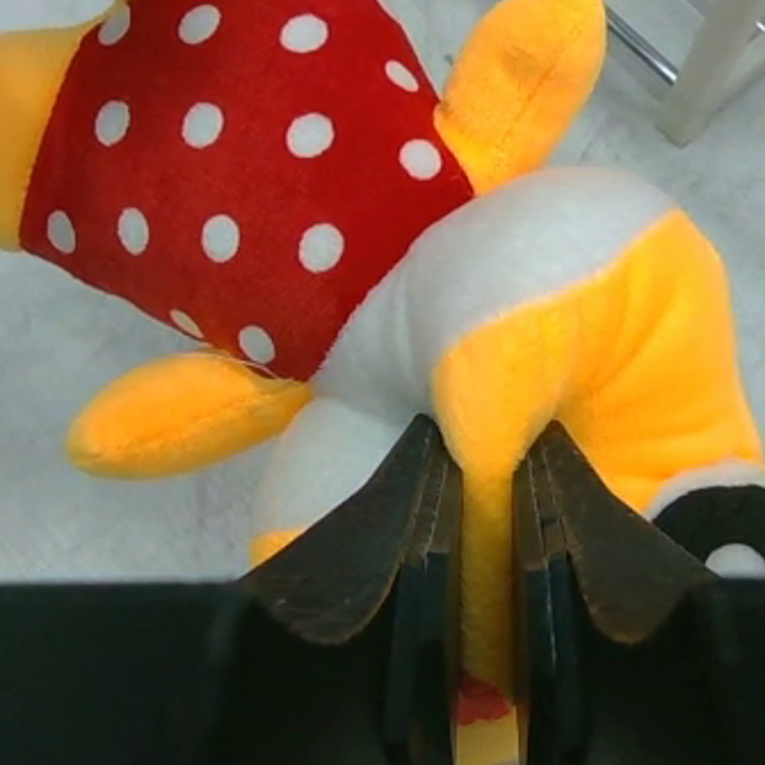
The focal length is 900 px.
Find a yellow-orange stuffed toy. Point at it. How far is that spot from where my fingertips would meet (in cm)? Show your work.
Where the fingertips would meet: pixel (473, 423), depth ≈ 14.9 cm
Yellow-orange stuffed toy: pixel (234, 151), depth ≈ 15.4 cm
Forward = object depth - fingertip depth = 15.4 - 14.9 = 0.5 cm
Right of the fingertips ≈ -4.1 cm
Down from the fingertips ≈ -4.6 cm
Total distance = √(forward² + right² + down²) = √(0.5² + (-4.1)² + (-4.6)²) = 6.2 cm
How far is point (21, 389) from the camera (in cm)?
34.7
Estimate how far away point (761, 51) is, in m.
0.42
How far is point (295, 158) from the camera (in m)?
0.15
